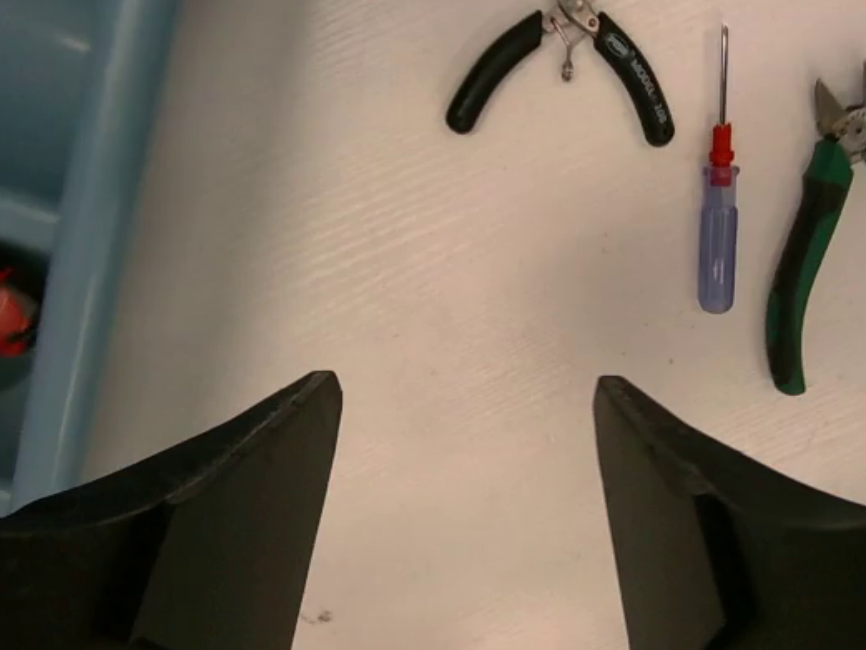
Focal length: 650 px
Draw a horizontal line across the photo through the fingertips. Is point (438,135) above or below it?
Above.

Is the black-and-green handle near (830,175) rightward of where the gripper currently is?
Yes.

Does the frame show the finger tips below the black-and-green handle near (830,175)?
Yes.

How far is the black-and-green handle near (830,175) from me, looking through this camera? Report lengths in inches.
11.3 in.

